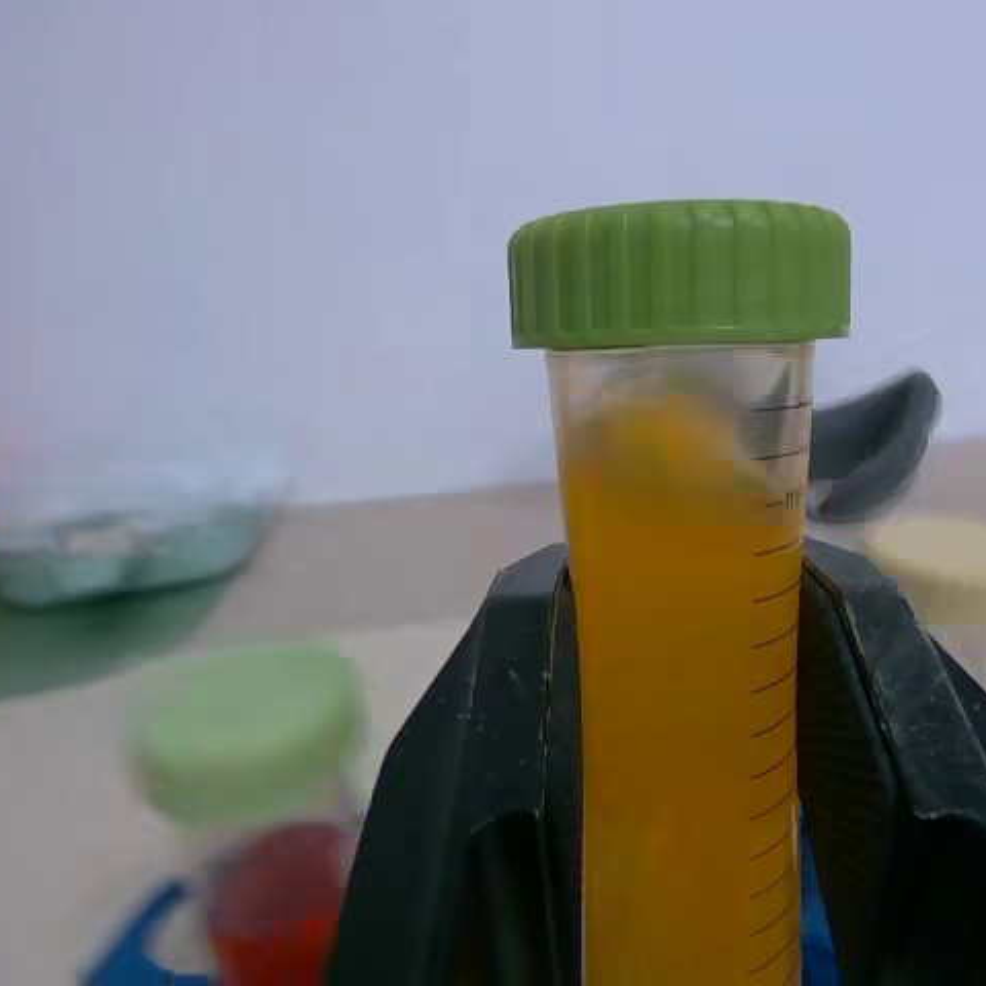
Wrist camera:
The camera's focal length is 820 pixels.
width of the green cap at <713, 272>? Answer: 1.2 centimetres
Estimate how far from the lens the green cap at <713, 272> is. Answer: 6.7 centimetres
How long is the green cap at <713, 272> in reality? Answer: 3.1 centimetres
